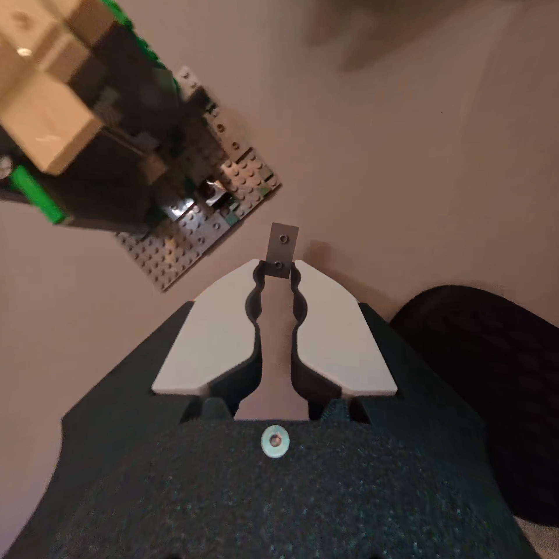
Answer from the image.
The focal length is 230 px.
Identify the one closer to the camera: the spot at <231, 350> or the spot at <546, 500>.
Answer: The spot at <231, 350>.
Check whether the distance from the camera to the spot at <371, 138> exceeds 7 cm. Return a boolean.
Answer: True
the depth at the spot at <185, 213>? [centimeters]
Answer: 18.2 cm.
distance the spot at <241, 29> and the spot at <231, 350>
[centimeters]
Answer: 21.8 cm.
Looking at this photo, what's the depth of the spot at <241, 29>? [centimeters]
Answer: 16.5 cm.
